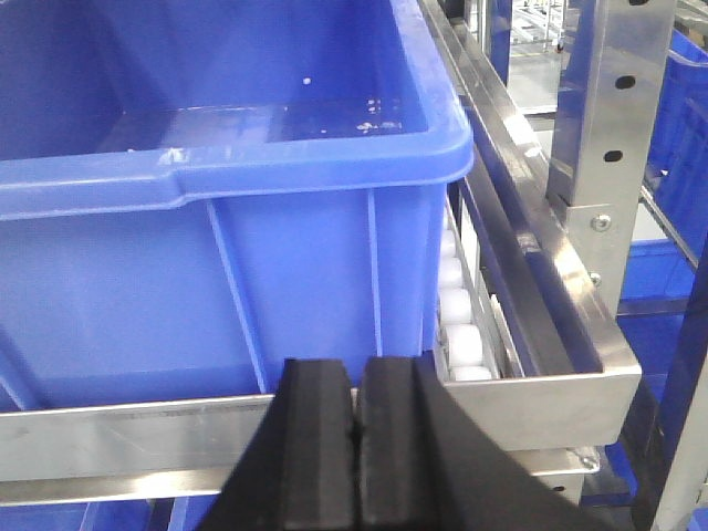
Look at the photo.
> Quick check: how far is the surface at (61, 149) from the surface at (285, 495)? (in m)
0.547m
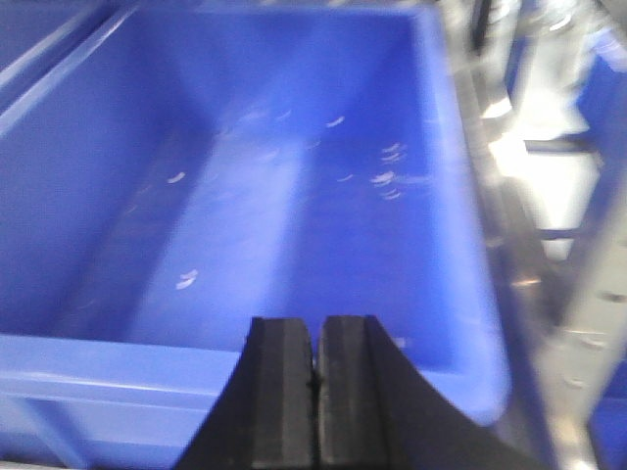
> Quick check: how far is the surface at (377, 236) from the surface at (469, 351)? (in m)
0.300m
